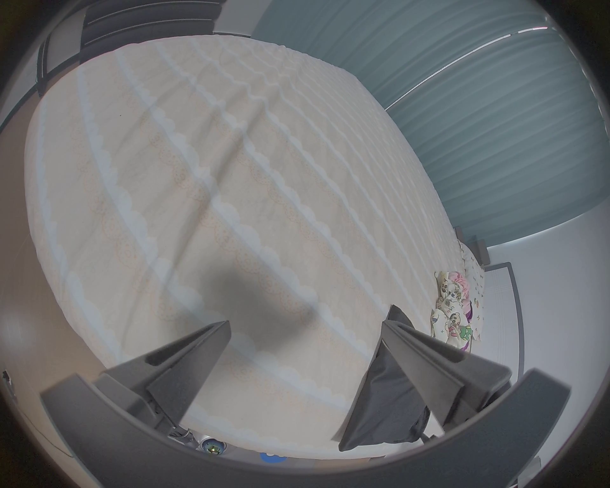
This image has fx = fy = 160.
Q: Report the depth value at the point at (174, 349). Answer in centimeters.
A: Looks like 5.2 centimeters.
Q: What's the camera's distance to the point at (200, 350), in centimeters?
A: About 6.2 centimeters from the camera.
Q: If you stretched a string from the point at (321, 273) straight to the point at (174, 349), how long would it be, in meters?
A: They're about 0.157 meters apart.
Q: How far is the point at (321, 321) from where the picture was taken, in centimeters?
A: I'd estimate 17.1 centimeters.
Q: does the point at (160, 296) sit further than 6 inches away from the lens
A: nope
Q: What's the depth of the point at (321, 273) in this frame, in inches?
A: I'd estimate 7.4 inches.
